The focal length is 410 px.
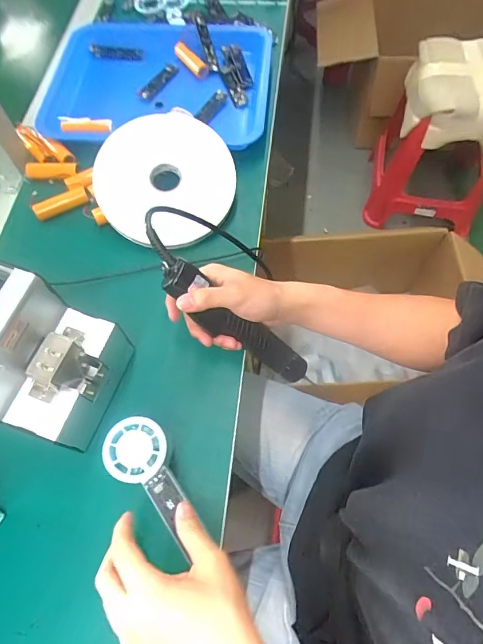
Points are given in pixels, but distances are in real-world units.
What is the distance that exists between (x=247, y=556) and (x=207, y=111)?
672 millimetres

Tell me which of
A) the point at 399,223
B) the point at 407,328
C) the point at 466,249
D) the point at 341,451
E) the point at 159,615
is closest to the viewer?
the point at 159,615

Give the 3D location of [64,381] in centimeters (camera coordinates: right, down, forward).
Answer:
(-16.3, 5.4, 38.0)

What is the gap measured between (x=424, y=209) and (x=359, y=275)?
42.7 centimetres

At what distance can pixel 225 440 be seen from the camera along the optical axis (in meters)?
0.45

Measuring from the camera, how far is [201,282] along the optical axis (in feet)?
1.35

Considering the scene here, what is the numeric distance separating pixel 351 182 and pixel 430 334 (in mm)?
1171

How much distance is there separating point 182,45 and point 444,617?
781 millimetres

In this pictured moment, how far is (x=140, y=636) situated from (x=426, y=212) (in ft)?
4.55

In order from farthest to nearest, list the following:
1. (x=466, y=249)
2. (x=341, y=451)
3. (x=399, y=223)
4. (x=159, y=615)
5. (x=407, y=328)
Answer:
1. (x=399, y=223)
2. (x=466, y=249)
3. (x=341, y=451)
4. (x=407, y=328)
5. (x=159, y=615)

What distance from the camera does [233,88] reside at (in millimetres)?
648

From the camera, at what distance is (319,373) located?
117.0 cm

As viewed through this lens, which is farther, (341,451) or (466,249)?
(466,249)

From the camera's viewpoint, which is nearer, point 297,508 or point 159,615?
point 159,615

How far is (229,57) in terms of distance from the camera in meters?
0.67

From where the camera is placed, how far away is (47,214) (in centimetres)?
55.7

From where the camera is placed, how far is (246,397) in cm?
67.6

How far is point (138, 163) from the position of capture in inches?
21.19

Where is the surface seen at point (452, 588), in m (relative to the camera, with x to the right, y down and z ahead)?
(0.123, 0.155, 0.240)

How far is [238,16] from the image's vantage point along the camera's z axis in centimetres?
72.5

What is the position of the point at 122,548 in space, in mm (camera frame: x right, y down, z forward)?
(-94, 178, 324)

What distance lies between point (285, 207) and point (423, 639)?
139.1 cm

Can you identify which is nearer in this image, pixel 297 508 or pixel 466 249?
pixel 297 508
